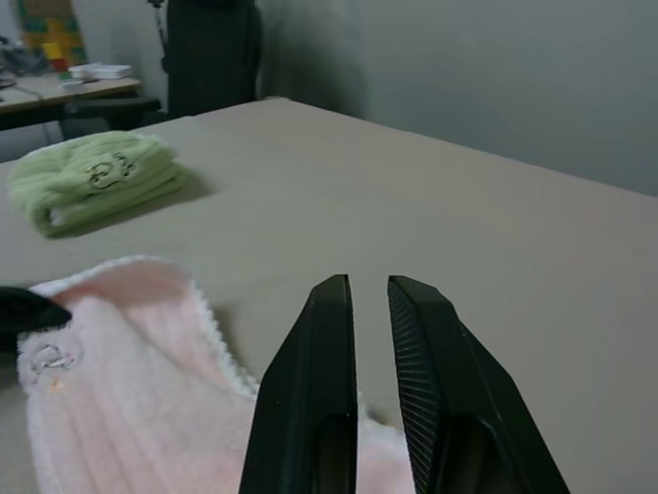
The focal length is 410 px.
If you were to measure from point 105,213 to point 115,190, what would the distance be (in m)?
0.03

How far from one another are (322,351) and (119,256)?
34.8cm

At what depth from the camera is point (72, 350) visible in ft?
0.77

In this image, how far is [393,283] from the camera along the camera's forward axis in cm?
9.4

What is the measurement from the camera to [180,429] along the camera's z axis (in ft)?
0.65

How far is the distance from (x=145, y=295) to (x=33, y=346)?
67 mm

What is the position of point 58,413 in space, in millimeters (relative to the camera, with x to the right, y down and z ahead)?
(-137, 86, 207)

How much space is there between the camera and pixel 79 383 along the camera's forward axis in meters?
0.22

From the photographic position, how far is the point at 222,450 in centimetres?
19.2

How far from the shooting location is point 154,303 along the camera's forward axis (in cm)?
26.9

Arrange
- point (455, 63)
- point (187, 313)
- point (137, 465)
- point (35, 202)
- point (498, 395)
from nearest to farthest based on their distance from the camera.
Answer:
1. point (498, 395)
2. point (137, 465)
3. point (187, 313)
4. point (35, 202)
5. point (455, 63)

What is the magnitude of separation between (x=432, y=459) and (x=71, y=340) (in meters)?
0.24

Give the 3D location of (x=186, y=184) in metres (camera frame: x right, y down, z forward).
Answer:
(-0.165, -0.074, 0.486)

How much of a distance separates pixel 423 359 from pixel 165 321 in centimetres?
22.9

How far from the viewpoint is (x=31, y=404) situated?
214mm

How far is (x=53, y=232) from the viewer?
39.4 cm

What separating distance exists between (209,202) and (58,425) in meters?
0.28

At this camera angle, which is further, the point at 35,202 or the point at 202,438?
the point at 35,202

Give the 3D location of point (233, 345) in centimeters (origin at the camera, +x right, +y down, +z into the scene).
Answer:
(-5.8, 6.4, 26.1)

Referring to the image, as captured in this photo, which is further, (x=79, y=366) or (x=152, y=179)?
(x=152, y=179)

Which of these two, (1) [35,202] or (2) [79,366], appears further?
(1) [35,202]

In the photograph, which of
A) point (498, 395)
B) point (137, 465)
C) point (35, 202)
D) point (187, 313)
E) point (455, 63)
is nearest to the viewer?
point (498, 395)

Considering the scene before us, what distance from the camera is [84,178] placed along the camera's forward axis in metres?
0.40
